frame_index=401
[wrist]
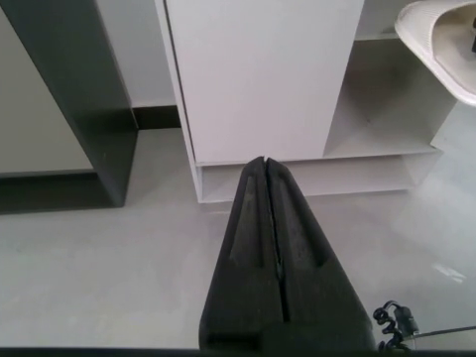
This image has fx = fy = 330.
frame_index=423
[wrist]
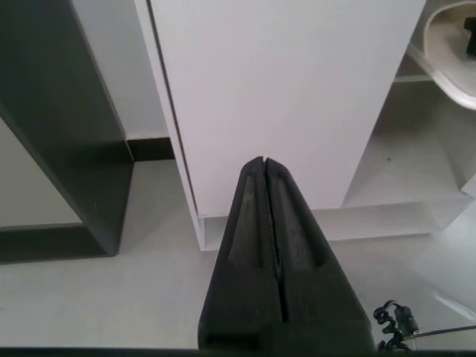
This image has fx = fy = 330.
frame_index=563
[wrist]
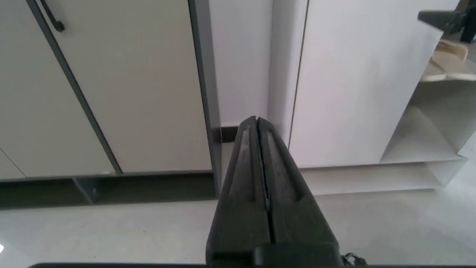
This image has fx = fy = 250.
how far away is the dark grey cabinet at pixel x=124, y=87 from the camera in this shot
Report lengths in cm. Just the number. 50.6
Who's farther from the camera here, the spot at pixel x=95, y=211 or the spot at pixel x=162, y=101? spot at pixel x=95, y=211
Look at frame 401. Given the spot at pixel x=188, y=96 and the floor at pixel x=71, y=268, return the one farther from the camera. floor at pixel x=71, y=268
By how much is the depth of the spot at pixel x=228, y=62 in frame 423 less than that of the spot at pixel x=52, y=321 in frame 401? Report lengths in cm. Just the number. 25.8
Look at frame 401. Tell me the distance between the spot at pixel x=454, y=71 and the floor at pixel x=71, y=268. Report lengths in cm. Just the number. 75.7
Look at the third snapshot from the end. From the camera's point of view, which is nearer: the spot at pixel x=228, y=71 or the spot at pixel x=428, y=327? spot at pixel x=228, y=71
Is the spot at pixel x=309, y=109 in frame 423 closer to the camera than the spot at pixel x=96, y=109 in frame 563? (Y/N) Y
